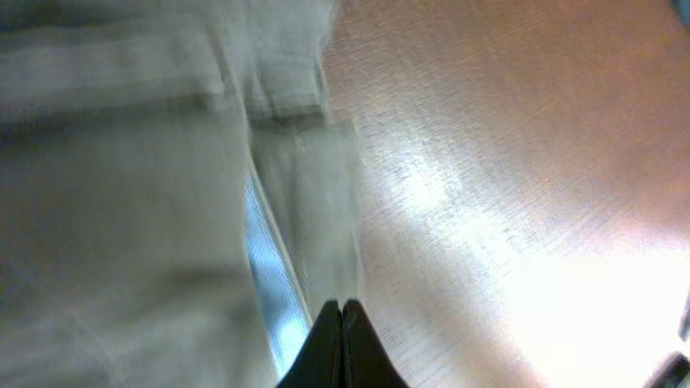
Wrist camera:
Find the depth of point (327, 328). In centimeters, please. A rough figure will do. 8 cm
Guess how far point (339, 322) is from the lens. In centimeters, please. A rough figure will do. 8 cm
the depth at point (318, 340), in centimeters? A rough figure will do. 7 cm
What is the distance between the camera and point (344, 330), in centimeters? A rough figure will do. 7 cm
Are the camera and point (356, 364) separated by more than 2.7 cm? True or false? true
